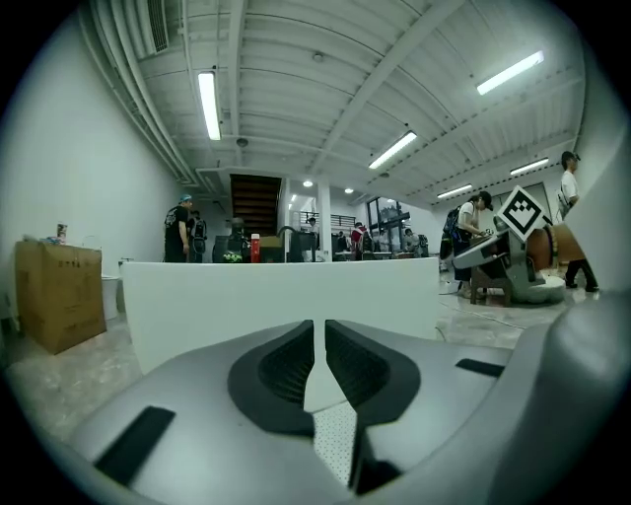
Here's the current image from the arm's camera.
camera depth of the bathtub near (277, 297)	40 cm
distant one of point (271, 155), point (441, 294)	point (271, 155)
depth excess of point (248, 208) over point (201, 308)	371 cm
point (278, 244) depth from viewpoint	299 cm
